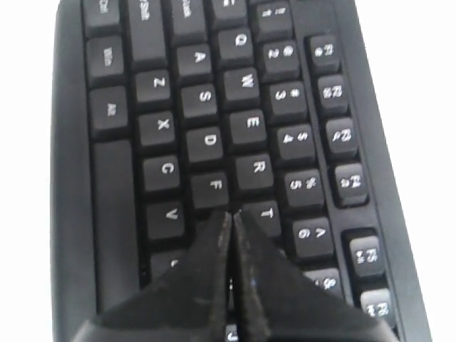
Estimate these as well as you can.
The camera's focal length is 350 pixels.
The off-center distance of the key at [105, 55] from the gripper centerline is 2.2 in to the left.
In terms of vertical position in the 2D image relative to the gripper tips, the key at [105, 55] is further up.
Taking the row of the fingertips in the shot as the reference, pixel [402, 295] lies below it.
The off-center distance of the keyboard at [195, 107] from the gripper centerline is 0.6 in to the left.
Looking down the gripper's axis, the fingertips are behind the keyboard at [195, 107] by 1.8 in.
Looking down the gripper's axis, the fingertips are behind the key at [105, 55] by 2.4 in.
